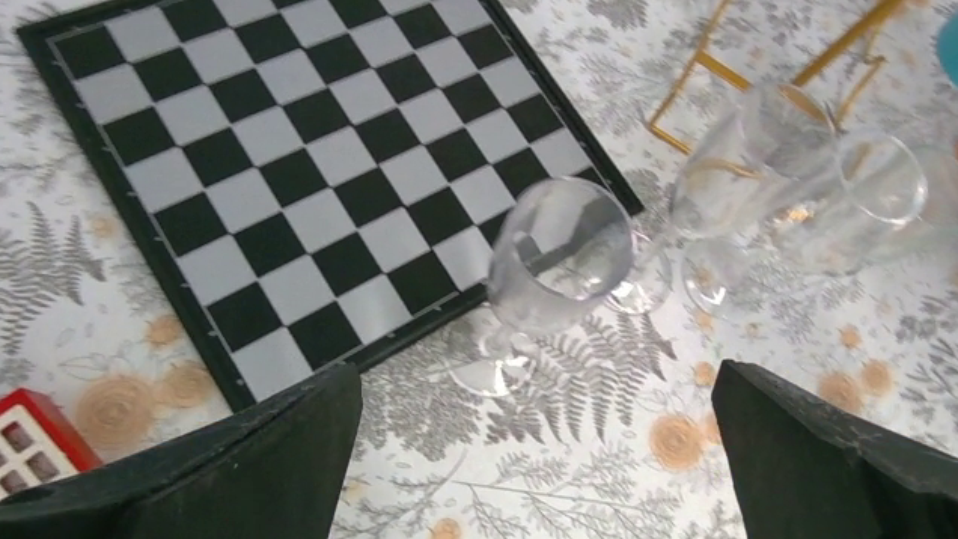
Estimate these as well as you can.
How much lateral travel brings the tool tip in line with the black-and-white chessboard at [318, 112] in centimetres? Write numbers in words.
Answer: Left by sixteen centimetres
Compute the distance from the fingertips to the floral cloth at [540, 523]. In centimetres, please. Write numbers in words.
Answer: Thirty-one centimetres
